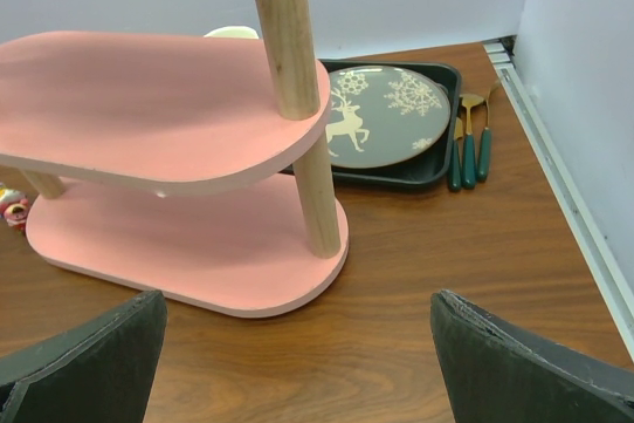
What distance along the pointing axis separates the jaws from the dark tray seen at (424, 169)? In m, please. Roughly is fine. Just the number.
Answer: 0.32
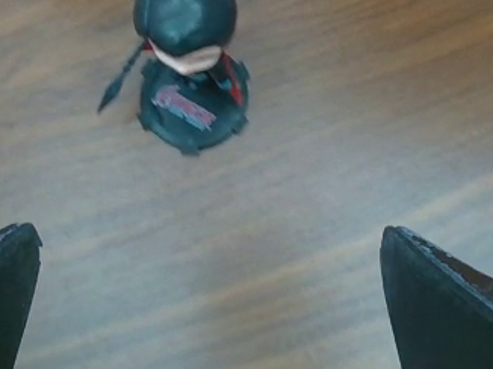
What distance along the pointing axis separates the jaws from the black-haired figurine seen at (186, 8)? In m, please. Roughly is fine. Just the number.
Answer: 0.09
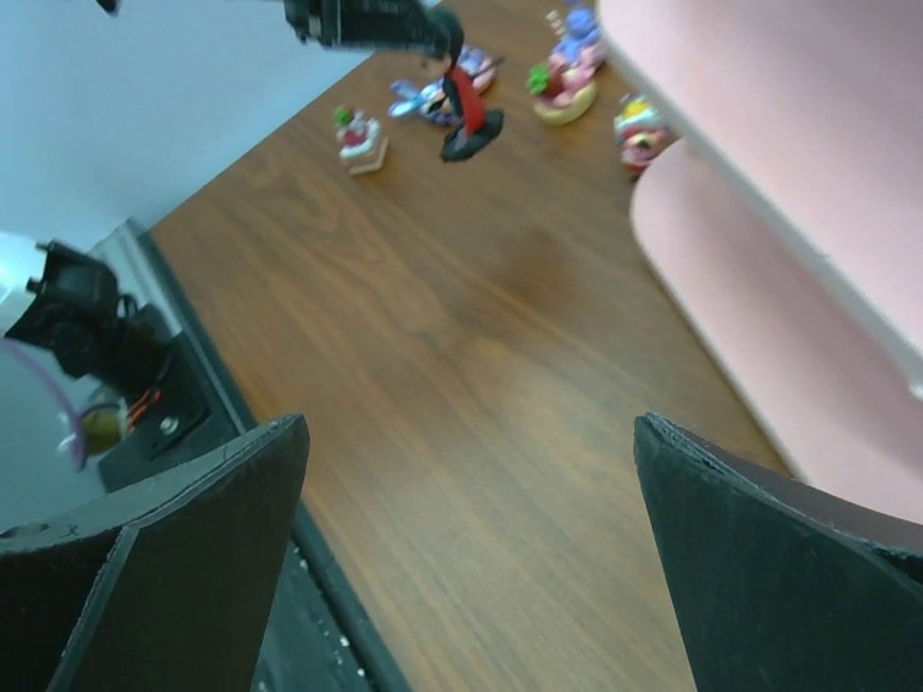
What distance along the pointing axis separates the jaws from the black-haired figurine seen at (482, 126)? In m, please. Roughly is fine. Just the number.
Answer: 0.32
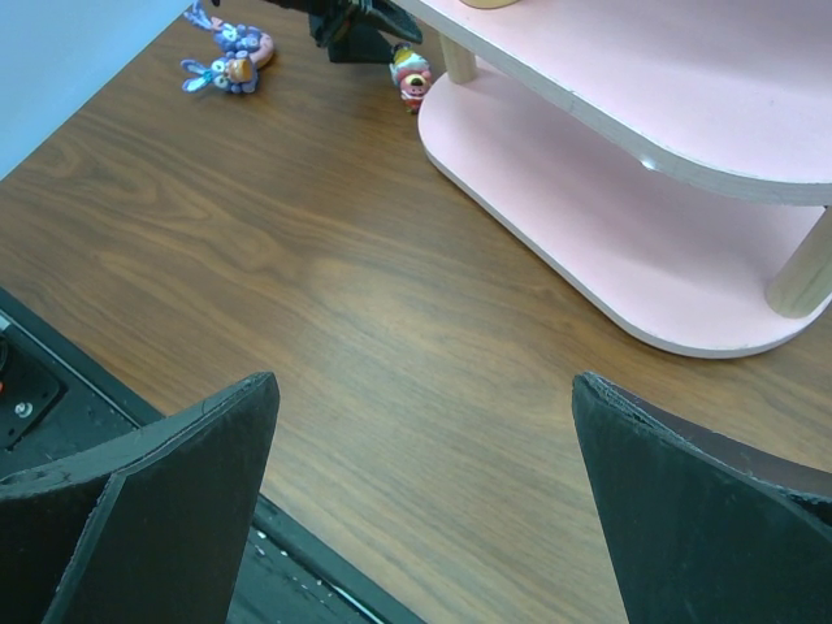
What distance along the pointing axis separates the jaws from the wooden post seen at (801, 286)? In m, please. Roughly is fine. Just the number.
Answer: 0.14
